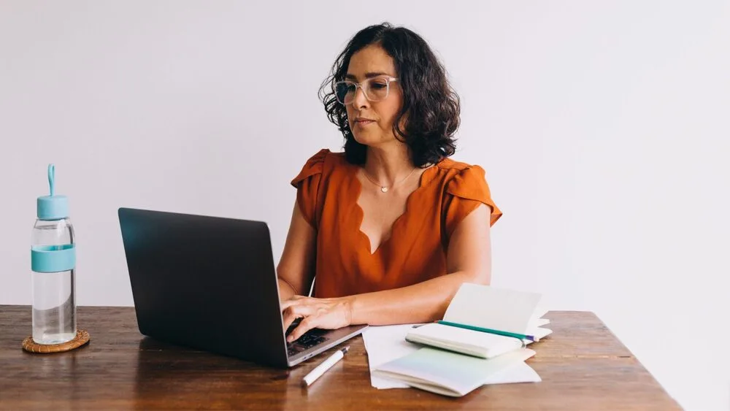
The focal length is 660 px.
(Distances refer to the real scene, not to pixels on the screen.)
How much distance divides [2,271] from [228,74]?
47.4 inches

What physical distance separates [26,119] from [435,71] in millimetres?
1608

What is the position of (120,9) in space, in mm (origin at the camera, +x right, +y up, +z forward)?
(-928, 744, 2510)

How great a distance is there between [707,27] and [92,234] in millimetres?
2480

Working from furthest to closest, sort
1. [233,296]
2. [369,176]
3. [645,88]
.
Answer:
[645,88] → [369,176] → [233,296]

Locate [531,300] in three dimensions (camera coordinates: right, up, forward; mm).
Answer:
(338, -192, 1344)

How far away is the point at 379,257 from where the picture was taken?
6.26 feet

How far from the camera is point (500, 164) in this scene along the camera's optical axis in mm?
2529

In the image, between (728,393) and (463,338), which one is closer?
(463,338)

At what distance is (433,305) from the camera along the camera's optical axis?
1522 millimetres

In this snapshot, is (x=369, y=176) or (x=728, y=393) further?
(x=728, y=393)

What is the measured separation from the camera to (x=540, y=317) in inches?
57.4

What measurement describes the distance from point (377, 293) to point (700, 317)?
5.63 feet

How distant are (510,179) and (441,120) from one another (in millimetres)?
613

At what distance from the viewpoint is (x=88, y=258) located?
2.61 metres

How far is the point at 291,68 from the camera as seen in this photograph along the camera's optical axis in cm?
251

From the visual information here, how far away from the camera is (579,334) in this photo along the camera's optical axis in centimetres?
138

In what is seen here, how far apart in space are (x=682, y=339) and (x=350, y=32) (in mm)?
1775

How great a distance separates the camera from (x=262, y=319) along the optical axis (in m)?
1.14

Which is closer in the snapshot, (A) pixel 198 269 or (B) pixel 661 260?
(A) pixel 198 269

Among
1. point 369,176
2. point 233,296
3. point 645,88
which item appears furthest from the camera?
point 645,88

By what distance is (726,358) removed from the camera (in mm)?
2623

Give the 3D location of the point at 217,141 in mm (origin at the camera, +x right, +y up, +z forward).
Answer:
(-565, 243, 2531)
